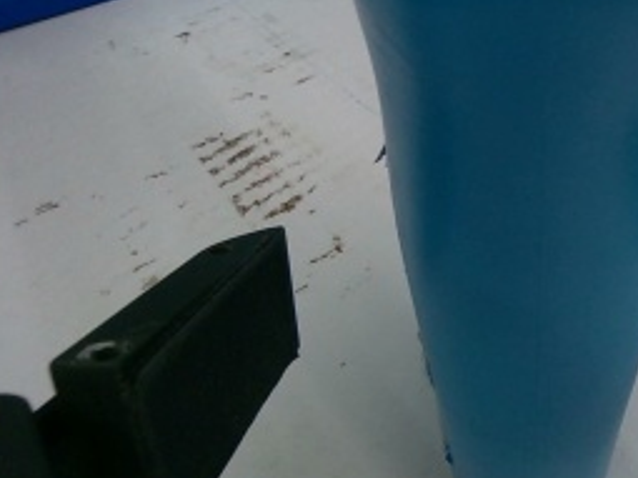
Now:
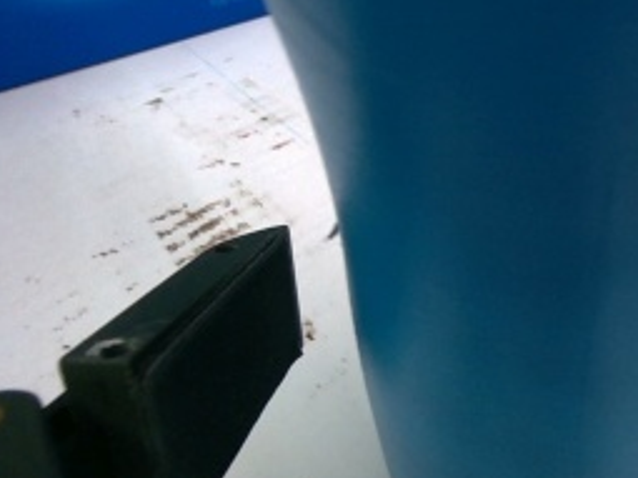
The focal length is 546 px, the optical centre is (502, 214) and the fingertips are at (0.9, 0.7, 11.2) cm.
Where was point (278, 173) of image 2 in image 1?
[304, 106]
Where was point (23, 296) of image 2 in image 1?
[91, 210]
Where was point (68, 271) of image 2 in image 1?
[127, 190]
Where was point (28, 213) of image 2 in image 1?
[83, 138]
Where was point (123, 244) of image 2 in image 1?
[171, 167]
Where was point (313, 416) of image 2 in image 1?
[345, 312]
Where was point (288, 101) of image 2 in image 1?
[309, 38]
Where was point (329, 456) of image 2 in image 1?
[361, 341]
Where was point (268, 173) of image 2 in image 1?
[295, 106]
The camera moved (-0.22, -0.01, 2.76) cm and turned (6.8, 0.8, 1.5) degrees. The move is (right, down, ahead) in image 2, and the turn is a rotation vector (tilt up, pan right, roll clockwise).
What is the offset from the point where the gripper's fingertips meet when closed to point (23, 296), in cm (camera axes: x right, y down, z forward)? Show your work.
Same point in image 1: (91, 210)
Lens distortion: small
With the camera's turn undone = (91, 210) rotated by (-6.8, -0.8, -1.5) degrees = (77, 286)
Parallax in x = 77 - 23 = 54 px
Pixels from centre = 77 - 502 = -425 px
Depth = (focal length * move right - pixels from centre * move ahead) / parallax = (546 * (-0.22) - (-425) * 2.76) / 54 = (-120.12 - (-1173)) / 54 = 1052.88 / 54 = 19.5 cm
Right of the camera ≈ -17.3 cm
Down from the camera ≈ 3.0 cm
Offset = (right, down, depth) - fingertips = (-17.3, 3.0, 19.5) - (0.9, 0.7, 11.2) = (-18.2, 2.3, 8.3) cm
Is that point where the fingertips would close? no
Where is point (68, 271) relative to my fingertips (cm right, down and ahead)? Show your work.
Same point in image 1: (127, 190)
Lens distortion: small
With the camera's turn undone = (127, 190) rotated by (-6.8, -0.8, -1.5) degrees = (115, 265)
Parallax in x = 115 - 68 = 47 px
Pixels from centre = 115 - 502 = -387 px
Depth = (focal length * move right - pixels from centre * move ahead) / parallax = (546 * (-0.22) - (-387) * 2.76) / 47 = (-120.12 - (-1068.12)) / 47 = 948 / 47 = 20.2 cm
Right of the camera ≈ -16.2 cm
Down from the camera ≈ 2.2 cm
Offset = (right, down, depth) - fingertips = (-16.2, 2.2, 20.2) - (0.9, 0.7, 11.2) = (-17.1, 1.5, 9.0) cm
Is that point where the fingertips would close? no
